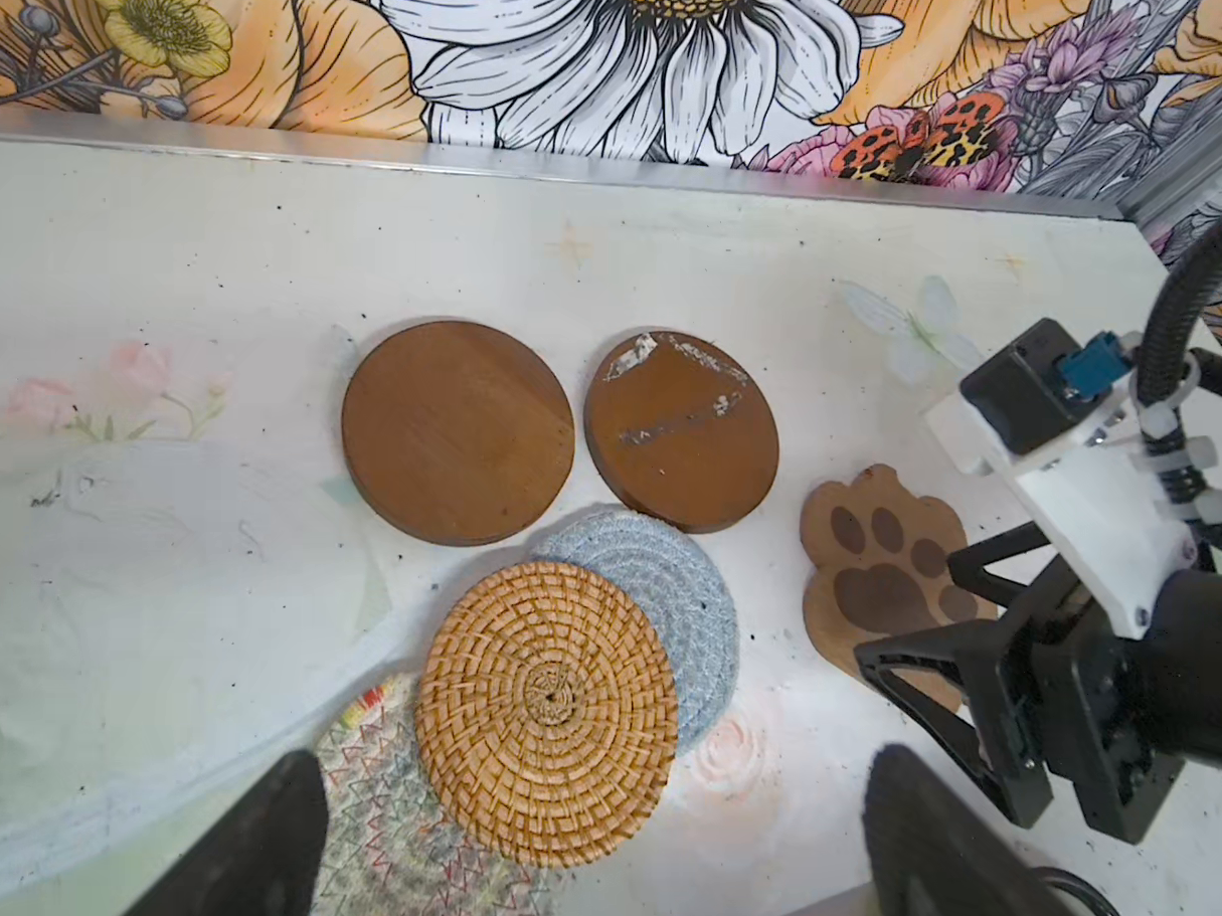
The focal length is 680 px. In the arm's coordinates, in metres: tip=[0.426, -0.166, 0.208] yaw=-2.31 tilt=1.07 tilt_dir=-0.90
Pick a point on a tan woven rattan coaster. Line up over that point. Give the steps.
Tan woven rattan coaster: at (547, 712)
Spot straight below the gripper: (445, 853)
Gap right in the image ≈ 0.034 m
Gap up in the image ≈ 0.044 m
Image right, in the arm's axes = (cos(yaw), sin(yaw)) = (cos(-2.31), sin(-2.31)) = (-0.674, -0.739)
Image up, in the arm's axes = (-sin(yaw), cos(yaw)) = (0.739, -0.674)
Move = gap right × image right + gap up × image up = 0.034 × (-0.674, -0.739) + 0.044 × (0.739, -0.674) = (0.010, -0.055) m
Target = tip + move = (0.426, -0.166) + (0.010, -0.055) = (0.436, -0.221) m
Distance to move = √(0.010² + (-0.055)²) = 0.056 m
Lined up before the move (within 0.02 m)? 0.056 ≥ 0.02, so no
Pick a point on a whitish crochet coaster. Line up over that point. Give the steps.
Whitish crochet coaster: at (411, 911)
Spot straight below the gripper: (445, 853)
Gap right in the image ≈ -0.010 m
Gap up in the image ≈ -0.016 m
Image right, in the arm's axes = (cos(yaw), sin(yaw)) = (cos(-2.31), sin(-2.31)) = (-0.674, -0.739)
Image up, in the arm's axes = (-sin(yaw), cos(yaw)) = (0.739, -0.674)
Move = gap right × image right + gap up × image up = -0.010 × (-0.674, -0.739) + (-0.016) × (0.739, -0.674) = (-0.005, 0.018) m
Target = tip + move = (0.426, -0.166) + (-0.005, 0.018) = (0.421, -0.148) m
Distance to move = √((-0.005)² + 0.018²) = 0.019 m
Lined up before the move (within 0.02 m)? 0.019 < 0.02, so yes
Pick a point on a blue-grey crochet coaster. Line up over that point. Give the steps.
Blue-grey crochet coaster: at (693, 606)
Spot straight below the gripper: (445, 853)
Gap right in the image ≈ 0.104 m
Gap up in the image ≈ 0.092 m
Image right, in the arm's axes = (cos(yaw), sin(yaw)) = (cos(-2.31), sin(-2.31)) = (-0.674, -0.739)
Image up, in the arm's axes = (-sin(yaw), cos(yaw)) = (0.739, -0.674)
Move = gap right × image right + gap up × image up = 0.104 × (-0.674, -0.739) + 0.092 × (0.739, -0.674) = (-0.002, -0.139) m
Target = tip + move = (0.426, -0.166) + (-0.002, -0.139) = (0.424, -0.305) m
Distance to move = √((-0.002)² + (-0.139)²) = 0.139 m
Lined up before the move (within 0.02 m)? 0.139 ≥ 0.02, so no
